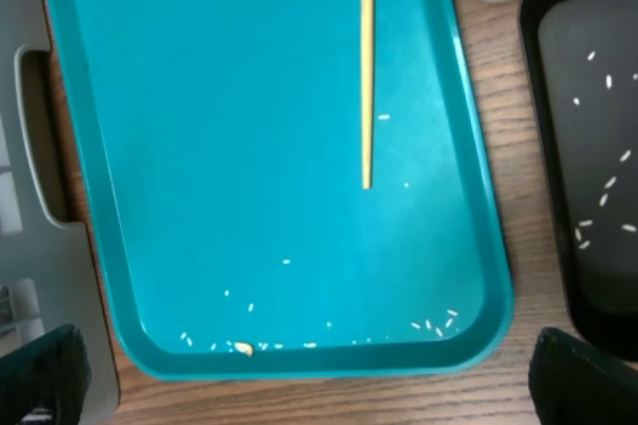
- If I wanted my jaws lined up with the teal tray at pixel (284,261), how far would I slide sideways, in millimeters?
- Just about 17 mm left.
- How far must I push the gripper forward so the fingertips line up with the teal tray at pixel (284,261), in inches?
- Around 7.7 in to go.
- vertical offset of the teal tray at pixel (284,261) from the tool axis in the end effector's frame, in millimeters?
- Move 111 mm down.
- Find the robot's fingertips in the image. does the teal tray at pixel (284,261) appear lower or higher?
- The teal tray at pixel (284,261) is higher in the image.
